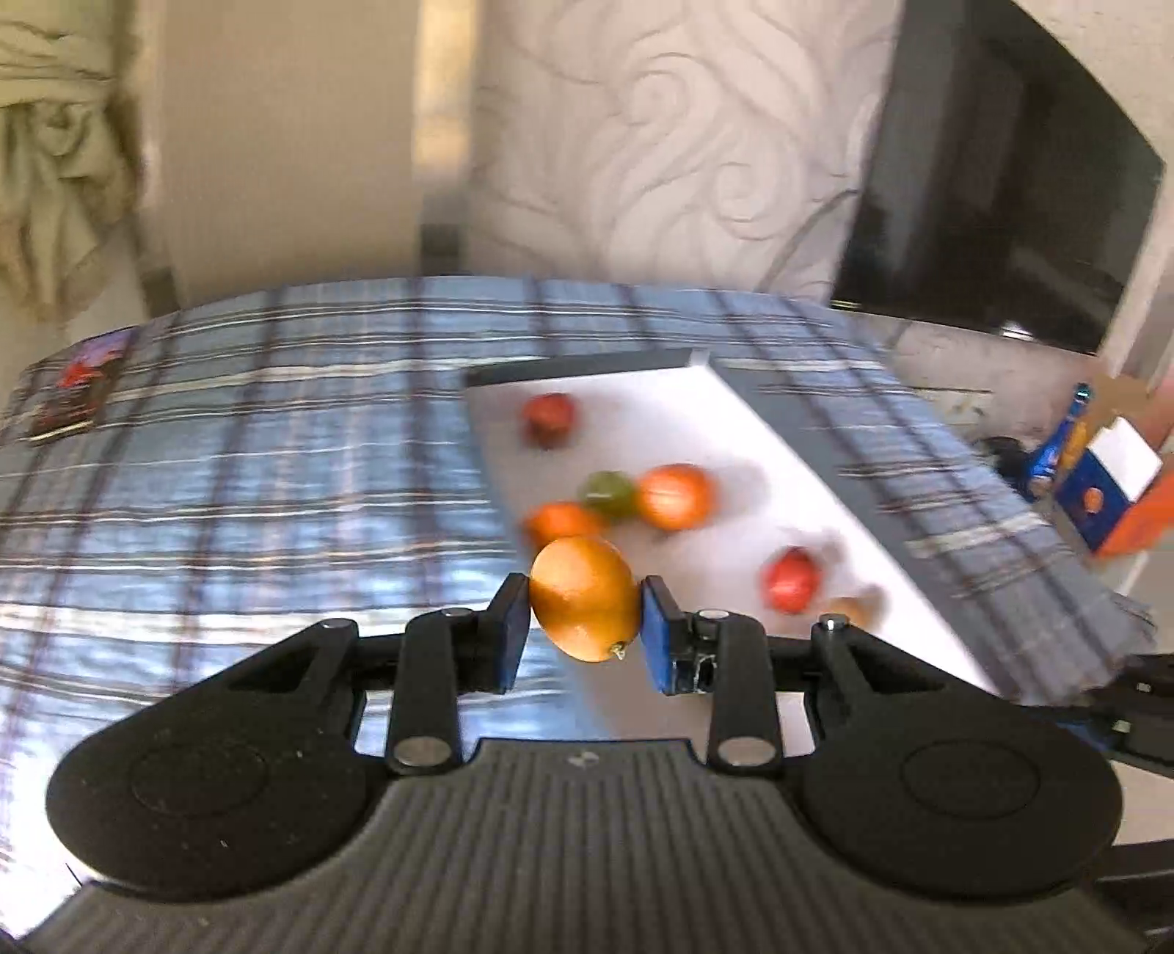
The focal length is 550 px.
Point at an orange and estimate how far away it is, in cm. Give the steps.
Location: (585, 596)
Edge pixels: (559, 539), (611, 658)
Size in pixels = √((611 − 559)² + (658 − 539)²) = 130 px
Physical size ≈ 3.4 cm
Distance = focal length × physical size / size in pixels = 550 × 3.4 / 130 = 14.4 cm
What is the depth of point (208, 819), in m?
0.041
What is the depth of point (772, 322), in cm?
51.6
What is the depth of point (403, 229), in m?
0.510
